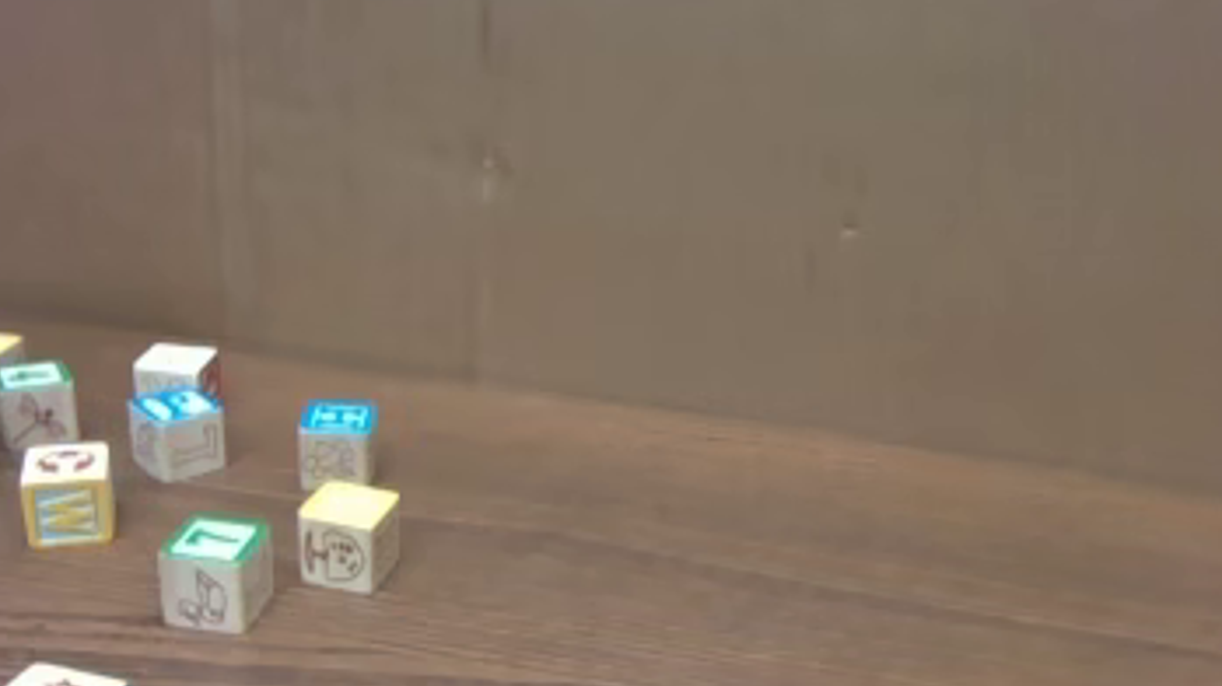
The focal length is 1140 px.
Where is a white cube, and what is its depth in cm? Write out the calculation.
Location: (173, 414)
Edges: (131, 435), (222, 435)
Size in the image = 222 - 131 = 91 px
Real size ≈ 3.8 cm
Depth = focal length · real size / size in the image = 1140 · 3.8 / 91 = 47.6 cm
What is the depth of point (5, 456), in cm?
50.5
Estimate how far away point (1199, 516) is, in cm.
60.1
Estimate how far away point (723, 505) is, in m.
0.55
